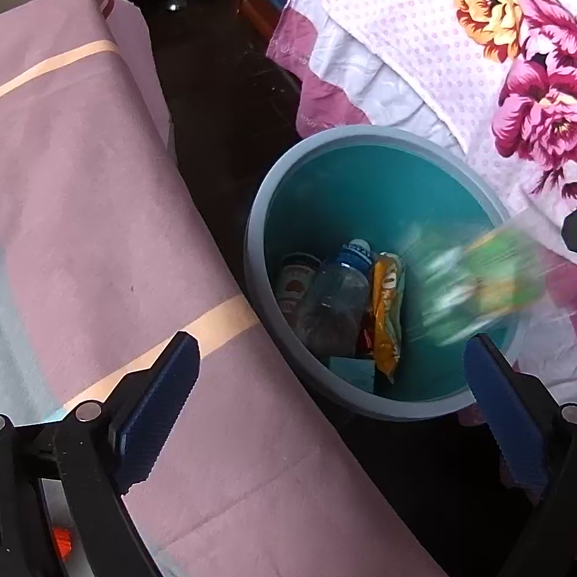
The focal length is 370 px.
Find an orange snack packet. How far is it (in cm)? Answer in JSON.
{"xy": [387, 313], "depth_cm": 35.5}
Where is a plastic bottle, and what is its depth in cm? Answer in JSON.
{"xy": [340, 295], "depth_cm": 34.0}
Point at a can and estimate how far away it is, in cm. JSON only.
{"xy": [295, 280], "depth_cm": 39.7}
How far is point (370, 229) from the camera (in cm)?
41.9
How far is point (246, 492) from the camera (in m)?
0.124
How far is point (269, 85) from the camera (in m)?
0.912
